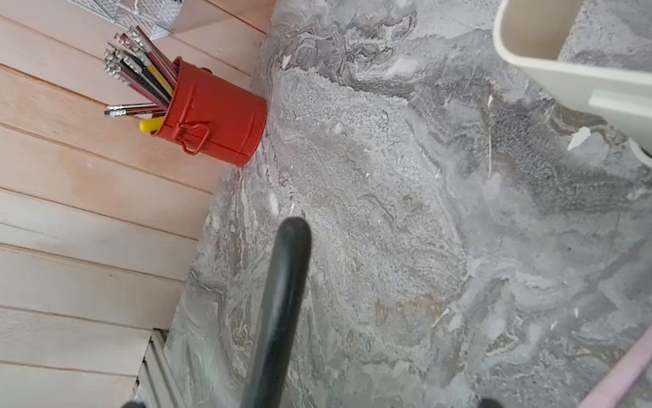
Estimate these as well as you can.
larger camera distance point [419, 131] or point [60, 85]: point [60, 85]
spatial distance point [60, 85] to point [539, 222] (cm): 58.8
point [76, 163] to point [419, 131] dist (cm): 48.5
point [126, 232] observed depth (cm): 64.0
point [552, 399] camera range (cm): 21.4
